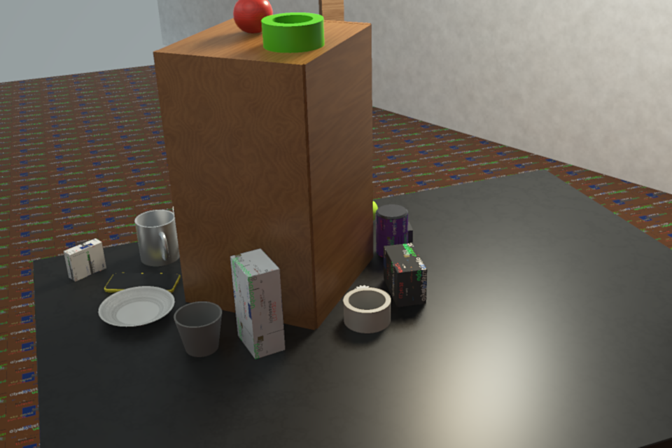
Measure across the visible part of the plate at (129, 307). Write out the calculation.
Real size: about 15.3 cm
Edges: (99, 312), (174, 301)
Apparent size = sqrt((174 - 99)^2 + (312 - 301)^2) = 76 px
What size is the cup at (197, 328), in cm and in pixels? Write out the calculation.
Real size: about 10.8 cm
Edges: (197, 302), (197, 356)
Apparent size = 356 - 302 = 54 px
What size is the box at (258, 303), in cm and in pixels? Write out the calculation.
Real size: about 20.1 cm
Edges: (253, 250), (264, 356)
Apparent size = sqrt((264 - 253)^2 + (356 - 250)^2) = 107 px
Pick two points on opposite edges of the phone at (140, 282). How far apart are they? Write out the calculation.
Real size: about 15.6 cm
Edges: (108, 282), (177, 283)
Apparent size = sqrt((177 - 108)^2 + (283 - 282)^2) = 69 px
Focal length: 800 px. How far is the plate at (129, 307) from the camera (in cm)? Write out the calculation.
Depth = focal length * real size / apparent size = 800 * 15.3 / 76 = 161.1 cm
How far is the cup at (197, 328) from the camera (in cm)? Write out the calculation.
Depth = focal length * real size / apparent size = 800 * 10.8 / 54 = 160.0 cm
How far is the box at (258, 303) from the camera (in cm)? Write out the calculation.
Depth = focal length * real size / apparent size = 800 * 20.1 / 107 = 150.3 cm
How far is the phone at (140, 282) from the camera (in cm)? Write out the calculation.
Depth = focal length * real size / apparent size = 800 * 15.6 / 69 = 180.9 cm
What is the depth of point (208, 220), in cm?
159.4
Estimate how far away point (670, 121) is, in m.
3.656
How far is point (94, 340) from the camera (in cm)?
159.5
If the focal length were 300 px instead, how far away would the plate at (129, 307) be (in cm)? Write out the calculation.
Depth = focal length * real size / apparent size = 300 * 15.3 / 76 = 60.4 cm
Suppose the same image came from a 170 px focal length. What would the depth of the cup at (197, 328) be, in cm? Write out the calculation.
Depth = focal length * real size / apparent size = 170 * 10.8 / 54 = 34.0 cm
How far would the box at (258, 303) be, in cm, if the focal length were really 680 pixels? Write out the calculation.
Depth = focal length * real size / apparent size = 680 * 20.1 / 107 = 127.7 cm
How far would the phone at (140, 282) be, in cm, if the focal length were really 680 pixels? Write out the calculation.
Depth = focal length * real size / apparent size = 680 * 15.6 / 69 = 153.7 cm
